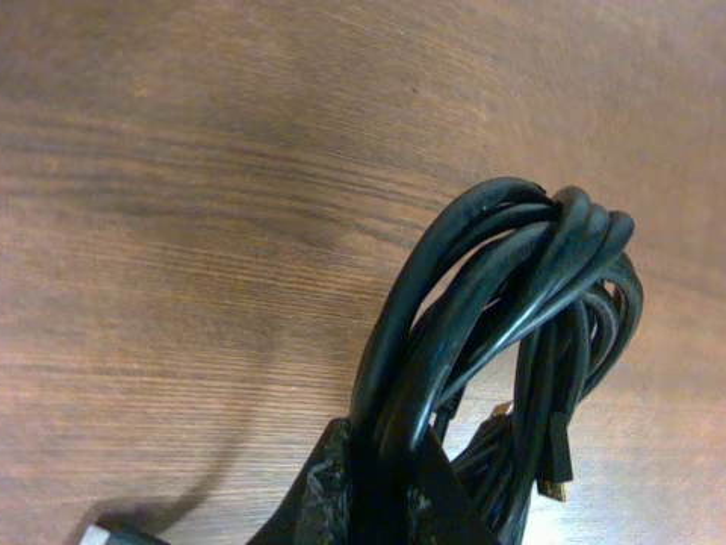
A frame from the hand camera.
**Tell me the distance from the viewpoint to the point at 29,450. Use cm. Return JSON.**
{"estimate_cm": 18.6}

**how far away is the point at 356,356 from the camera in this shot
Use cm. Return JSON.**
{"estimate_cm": 23.3}

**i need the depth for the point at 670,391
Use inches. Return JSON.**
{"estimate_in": 12.5}

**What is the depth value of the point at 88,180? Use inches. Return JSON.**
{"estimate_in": 7.7}

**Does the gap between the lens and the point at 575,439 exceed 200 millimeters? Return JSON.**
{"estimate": true}

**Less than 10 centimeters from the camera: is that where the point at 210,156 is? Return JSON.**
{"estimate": false}

